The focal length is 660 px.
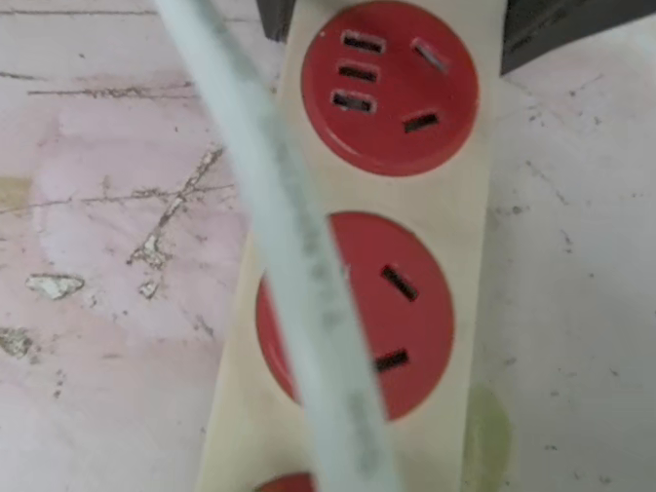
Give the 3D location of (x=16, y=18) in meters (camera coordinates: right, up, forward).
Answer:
(-0.082, 0.056, 0.161)

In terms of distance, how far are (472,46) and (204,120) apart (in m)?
0.068

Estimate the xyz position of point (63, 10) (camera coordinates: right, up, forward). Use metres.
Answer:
(-0.070, 0.059, 0.163)

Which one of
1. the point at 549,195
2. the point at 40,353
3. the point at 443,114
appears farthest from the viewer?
the point at 549,195

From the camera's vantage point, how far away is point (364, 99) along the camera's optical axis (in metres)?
0.123

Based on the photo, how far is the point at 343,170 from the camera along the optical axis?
0.392 ft

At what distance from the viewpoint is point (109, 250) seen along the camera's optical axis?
0.510 ft

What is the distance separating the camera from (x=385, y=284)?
11.3cm

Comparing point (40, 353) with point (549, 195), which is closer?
point (40, 353)

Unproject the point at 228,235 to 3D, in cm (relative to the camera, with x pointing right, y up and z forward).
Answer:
(-2.5, 0.3, 16.0)

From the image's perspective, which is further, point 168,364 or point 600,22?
point 168,364

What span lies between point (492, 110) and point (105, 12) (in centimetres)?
10.3

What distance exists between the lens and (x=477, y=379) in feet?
0.535

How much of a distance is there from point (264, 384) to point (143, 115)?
0.268 ft

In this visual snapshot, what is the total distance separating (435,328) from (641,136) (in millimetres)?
101

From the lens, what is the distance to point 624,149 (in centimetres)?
17.8

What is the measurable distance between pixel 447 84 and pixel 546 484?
0.091 metres

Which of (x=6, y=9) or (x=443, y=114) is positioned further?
(x=6, y=9)

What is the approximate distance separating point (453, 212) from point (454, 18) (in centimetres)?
4.1

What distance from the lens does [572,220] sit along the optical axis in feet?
0.567

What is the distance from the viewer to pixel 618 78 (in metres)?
0.181

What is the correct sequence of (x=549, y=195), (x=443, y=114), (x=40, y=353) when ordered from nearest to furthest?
(x=443, y=114) < (x=40, y=353) < (x=549, y=195)

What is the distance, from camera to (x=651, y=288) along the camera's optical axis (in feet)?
0.567
